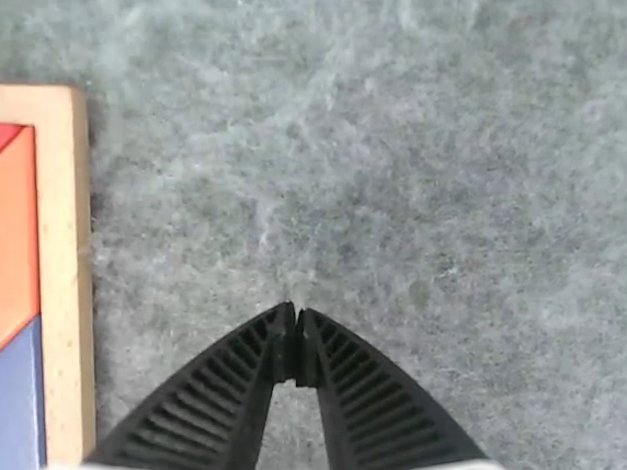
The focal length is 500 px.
Euclidean pixel (x=345, y=21)–the tray at (x=65, y=274): 0.10 meters
the tray at (x=65, y=274) depth (from camera): 0.13 meters
the grey cloth at (x=411, y=144) z-depth: 0.14 meters
pixel (x=625, y=15) camera range: 0.13 meters
larger camera distance pixel (x=335, y=379) or pixel (x=571, y=3): Pixel (x=571, y=3)
depth reading for pixel (x=603, y=165): 0.14 meters
